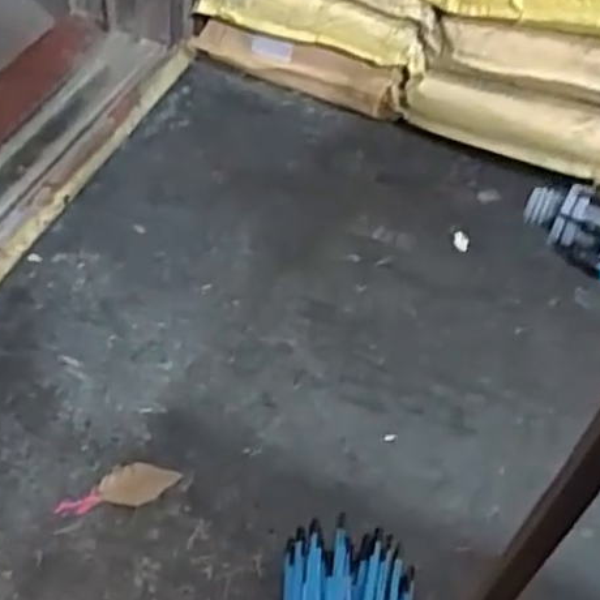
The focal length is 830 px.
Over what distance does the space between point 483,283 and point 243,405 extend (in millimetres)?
446

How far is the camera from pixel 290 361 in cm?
119.9

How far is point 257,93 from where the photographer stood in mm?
1557

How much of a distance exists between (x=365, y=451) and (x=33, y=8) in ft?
4.10

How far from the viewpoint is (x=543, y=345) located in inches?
48.87

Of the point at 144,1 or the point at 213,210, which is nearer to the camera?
the point at 213,210

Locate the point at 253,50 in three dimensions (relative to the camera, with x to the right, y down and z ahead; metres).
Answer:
(-0.086, -0.458, 1.522)

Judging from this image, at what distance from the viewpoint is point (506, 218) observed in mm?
1378

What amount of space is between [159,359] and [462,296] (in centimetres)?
48.0

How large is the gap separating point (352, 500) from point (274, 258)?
1.400 feet

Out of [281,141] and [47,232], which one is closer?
[47,232]

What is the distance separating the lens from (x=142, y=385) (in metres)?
1.16

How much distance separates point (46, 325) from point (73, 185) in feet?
0.90

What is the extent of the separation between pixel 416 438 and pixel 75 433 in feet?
1.48

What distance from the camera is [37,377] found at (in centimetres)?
114.2

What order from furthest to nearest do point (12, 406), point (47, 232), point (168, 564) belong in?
point (47, 232), point (12, 406), point (168, 564)

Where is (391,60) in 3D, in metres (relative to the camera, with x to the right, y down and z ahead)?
(0.159, -0.416, 1.450)

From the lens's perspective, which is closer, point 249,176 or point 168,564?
point 168,564

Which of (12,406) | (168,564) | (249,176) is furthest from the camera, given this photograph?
(249,176)

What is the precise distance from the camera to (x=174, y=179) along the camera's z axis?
1421 mm

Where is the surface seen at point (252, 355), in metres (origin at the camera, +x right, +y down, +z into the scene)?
(-0.069, 0.079, 1.194)

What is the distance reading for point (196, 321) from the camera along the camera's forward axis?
123.5 centimetres

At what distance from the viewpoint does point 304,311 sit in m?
1.26
